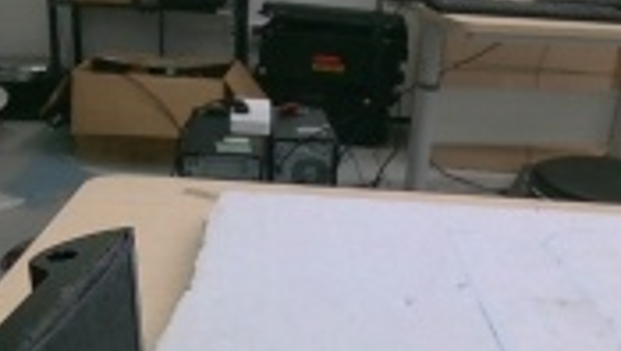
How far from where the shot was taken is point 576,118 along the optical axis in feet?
6.814

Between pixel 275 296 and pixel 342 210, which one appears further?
pixel 342 210

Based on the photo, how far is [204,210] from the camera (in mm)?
482

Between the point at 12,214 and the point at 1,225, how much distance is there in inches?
3.11

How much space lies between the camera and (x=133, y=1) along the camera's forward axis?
9.689 ft

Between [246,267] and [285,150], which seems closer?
[246,267]

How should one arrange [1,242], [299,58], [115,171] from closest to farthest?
[1,242]
[115,171]
[299,58]

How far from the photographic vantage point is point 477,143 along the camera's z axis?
2034mm

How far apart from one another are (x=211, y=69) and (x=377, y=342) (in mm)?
2478

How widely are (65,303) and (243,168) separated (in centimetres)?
146.4

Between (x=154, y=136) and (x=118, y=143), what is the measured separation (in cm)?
14.4

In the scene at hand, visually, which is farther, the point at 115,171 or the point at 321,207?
the point at 115,171

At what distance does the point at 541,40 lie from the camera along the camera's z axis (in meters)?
1.464

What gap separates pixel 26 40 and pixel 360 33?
4.521ft

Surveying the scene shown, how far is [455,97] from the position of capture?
1.977 metres

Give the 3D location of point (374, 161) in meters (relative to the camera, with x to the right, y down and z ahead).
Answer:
(0.222, -0.046, 2.676)

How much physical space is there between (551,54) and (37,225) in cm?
151.6

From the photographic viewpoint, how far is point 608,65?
2222 millimetres

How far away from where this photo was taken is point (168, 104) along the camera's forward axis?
250.4cm

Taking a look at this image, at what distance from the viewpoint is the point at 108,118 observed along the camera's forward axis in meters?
2.527

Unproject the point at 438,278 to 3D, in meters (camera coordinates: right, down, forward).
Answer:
(0.062, 0.050, 0.369)

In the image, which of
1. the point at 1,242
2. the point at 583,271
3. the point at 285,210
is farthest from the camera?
the point at 1,242

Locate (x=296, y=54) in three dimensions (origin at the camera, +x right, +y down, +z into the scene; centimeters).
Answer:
(-4.9, -43.0, 283.0)
